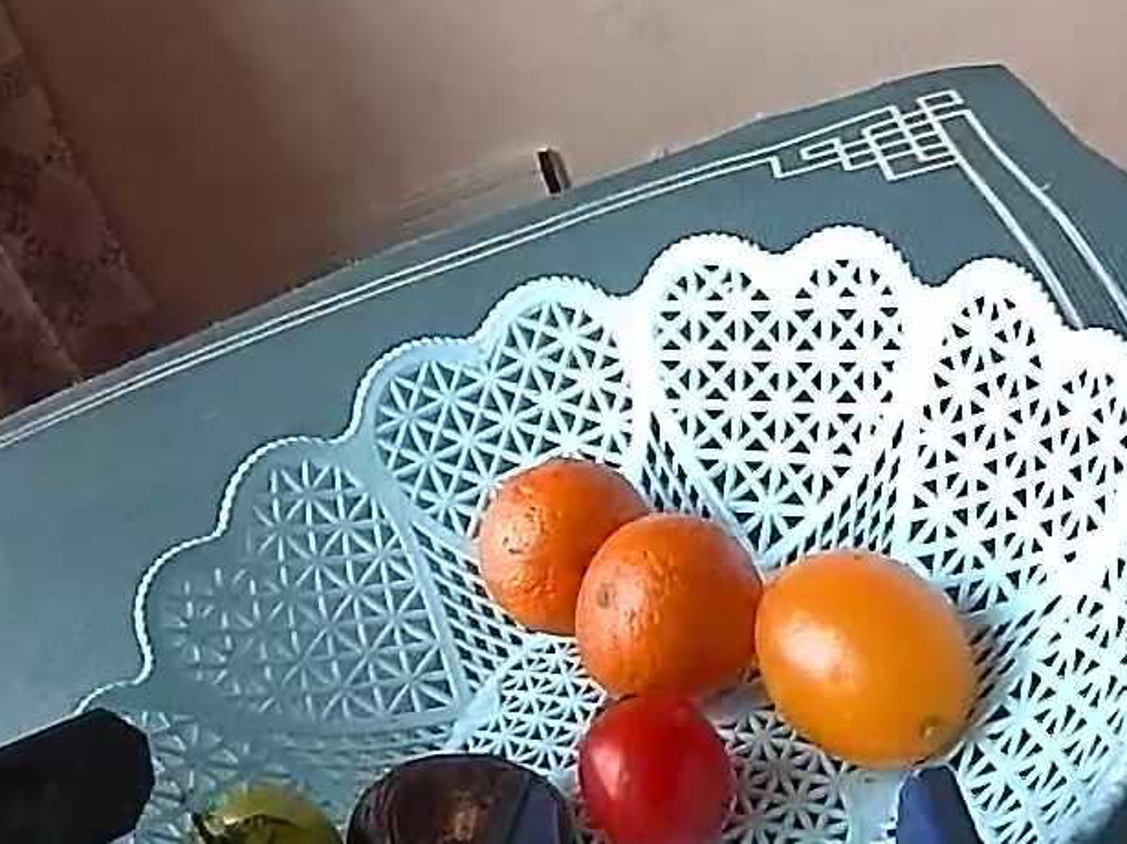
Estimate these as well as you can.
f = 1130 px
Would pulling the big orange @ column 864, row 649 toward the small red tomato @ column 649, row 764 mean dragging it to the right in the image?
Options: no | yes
no
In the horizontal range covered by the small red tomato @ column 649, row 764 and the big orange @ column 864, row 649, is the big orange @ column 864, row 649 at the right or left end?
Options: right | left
right
